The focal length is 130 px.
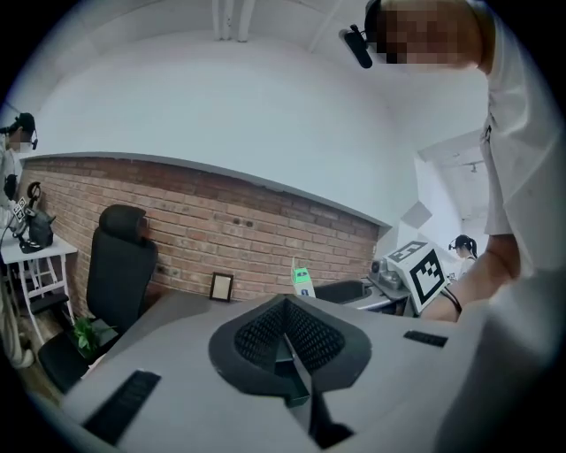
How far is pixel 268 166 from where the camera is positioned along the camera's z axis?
64.5cm

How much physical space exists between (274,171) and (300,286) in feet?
2.017

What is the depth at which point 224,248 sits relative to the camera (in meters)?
0.712

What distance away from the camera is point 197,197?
67.5 centimetres

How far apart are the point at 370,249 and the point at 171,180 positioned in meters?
1.541

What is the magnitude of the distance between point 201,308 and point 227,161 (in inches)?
29.10

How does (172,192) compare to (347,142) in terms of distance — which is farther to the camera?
(347,142)

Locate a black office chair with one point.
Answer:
(119, 264)

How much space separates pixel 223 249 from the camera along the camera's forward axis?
710 millimetres

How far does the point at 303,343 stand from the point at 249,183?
782 mm

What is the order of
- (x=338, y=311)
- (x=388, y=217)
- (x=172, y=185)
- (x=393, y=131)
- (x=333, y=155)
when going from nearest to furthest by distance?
(x=338, y=311) < (x=172, y=185) < (x=333, y=155) < (x=388, y=217) < (x=393, y=131)

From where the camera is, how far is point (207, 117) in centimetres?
55.4

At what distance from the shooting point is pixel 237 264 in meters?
0.729

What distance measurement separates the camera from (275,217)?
79.9 centimetres

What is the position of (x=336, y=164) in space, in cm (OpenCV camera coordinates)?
(34.3, -38.7, 76.5)

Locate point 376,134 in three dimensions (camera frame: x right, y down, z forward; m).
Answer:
(0.857, -0.832, 0.923)

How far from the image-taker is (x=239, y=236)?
73.7 centimetres
